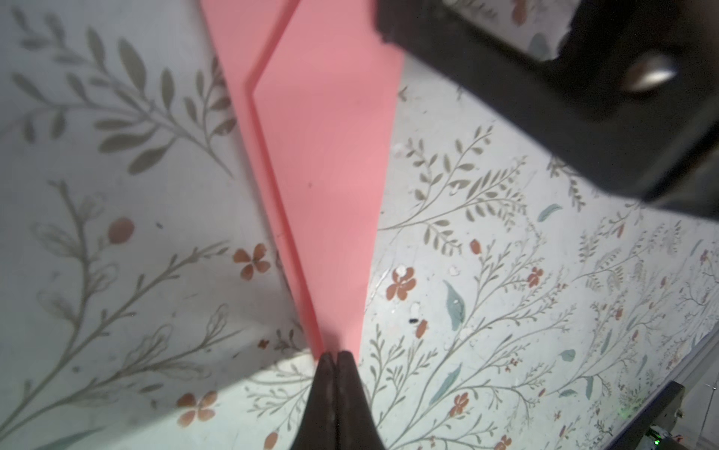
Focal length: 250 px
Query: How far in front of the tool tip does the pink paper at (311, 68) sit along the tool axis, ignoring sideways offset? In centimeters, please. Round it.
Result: 3
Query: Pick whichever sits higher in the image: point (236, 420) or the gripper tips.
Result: the gripper tips
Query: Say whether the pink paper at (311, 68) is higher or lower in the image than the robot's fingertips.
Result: higher
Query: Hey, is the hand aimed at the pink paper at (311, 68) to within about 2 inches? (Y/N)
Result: N
